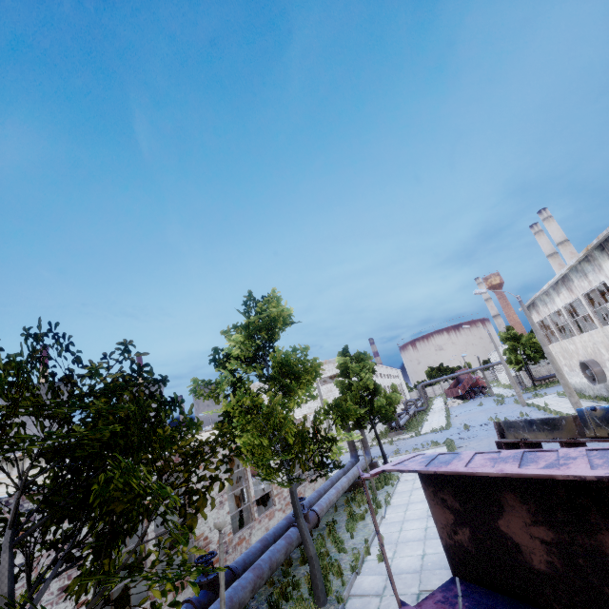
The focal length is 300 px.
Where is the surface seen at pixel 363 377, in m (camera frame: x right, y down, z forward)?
(4.33, 5.38, 22.52)

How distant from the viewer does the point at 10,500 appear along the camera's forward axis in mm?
7254

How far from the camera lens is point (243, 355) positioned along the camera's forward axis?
11156mm

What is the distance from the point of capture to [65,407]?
3.70m

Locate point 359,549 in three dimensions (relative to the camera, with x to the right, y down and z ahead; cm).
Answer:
(203, 908, 1129)

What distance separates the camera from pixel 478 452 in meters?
7.24

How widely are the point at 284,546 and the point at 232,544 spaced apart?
363cm

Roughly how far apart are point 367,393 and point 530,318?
487 inches

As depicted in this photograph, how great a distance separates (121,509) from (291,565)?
1082cm

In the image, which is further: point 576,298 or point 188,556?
point 576,298

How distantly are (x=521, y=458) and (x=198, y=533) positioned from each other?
11.3 meters

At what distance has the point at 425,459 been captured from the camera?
26.1 ft

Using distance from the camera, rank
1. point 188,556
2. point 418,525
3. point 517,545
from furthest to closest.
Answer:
1. point 188,556
2. point 418,525
3. point 517,545

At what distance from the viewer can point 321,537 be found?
12492mm

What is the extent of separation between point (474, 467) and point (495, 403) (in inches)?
1754

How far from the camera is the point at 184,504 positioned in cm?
2359

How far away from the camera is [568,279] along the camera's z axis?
76.0 ft

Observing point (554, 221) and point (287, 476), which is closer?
point (287, 476)

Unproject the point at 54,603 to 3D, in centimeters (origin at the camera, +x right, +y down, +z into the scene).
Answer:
(-597, 715, 728)

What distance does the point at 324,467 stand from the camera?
9.79 m

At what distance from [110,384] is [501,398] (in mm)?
54896

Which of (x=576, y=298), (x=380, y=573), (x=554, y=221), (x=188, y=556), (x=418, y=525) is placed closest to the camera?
(x=380, y=573)

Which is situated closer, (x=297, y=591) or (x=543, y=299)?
(x=297, y=591)
